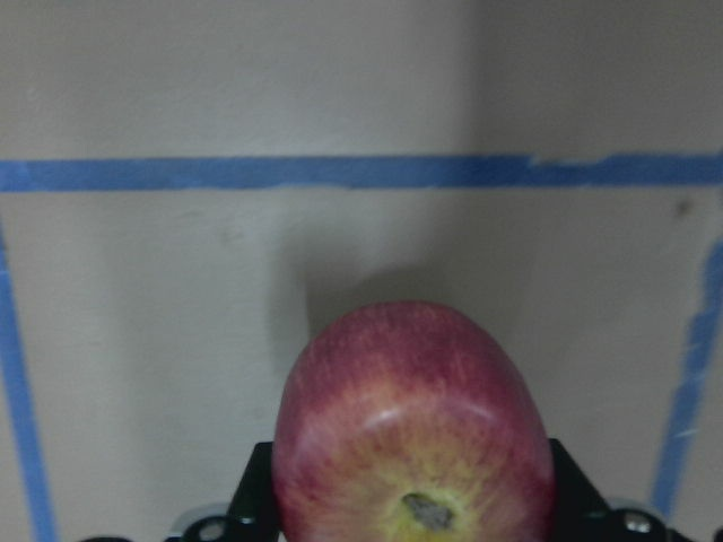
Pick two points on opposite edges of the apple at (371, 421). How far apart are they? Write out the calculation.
Real size: about 6.1 cm
Opposite edges: (277, 421), (540, 421)
Apparent size = 540 - 277 = 263 px
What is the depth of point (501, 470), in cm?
11.1
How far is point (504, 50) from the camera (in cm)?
15.2
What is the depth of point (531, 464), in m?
0.113
